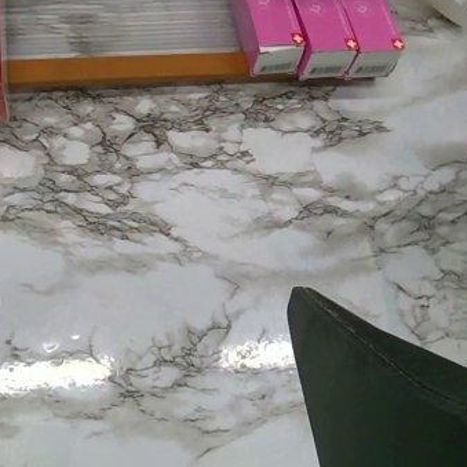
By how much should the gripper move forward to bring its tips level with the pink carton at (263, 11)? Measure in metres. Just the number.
0.298
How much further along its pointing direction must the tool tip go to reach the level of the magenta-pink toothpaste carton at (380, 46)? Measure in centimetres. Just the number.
27.9
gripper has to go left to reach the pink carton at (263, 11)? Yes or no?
no
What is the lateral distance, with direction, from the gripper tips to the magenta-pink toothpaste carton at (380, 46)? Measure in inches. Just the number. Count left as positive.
-6.7
